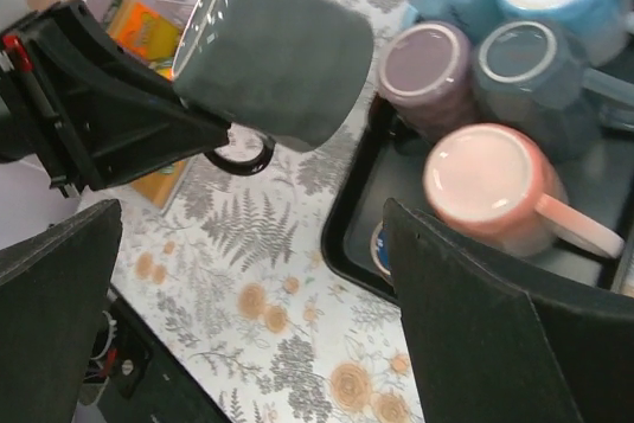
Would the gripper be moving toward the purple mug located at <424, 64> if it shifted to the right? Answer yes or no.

yes

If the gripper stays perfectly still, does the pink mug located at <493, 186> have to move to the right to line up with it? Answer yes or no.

no

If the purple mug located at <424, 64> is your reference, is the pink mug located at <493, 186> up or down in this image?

down

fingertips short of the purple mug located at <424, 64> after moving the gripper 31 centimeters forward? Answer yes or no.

no

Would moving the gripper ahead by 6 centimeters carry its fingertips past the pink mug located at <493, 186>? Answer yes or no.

no

